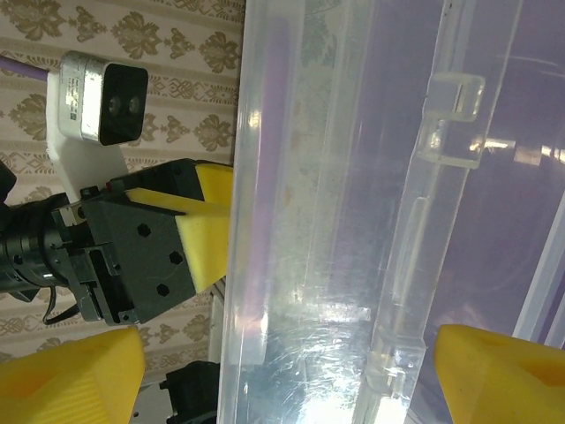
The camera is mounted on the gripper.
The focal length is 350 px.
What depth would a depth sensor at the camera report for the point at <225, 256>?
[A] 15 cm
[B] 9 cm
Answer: A
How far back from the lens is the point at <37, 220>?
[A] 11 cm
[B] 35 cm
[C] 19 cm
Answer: C
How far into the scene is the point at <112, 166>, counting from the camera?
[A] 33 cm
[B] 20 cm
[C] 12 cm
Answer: B
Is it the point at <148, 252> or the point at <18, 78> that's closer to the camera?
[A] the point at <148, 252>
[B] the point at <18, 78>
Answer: A
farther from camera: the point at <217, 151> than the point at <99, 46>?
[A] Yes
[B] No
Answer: A
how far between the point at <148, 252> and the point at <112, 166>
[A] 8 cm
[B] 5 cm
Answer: A
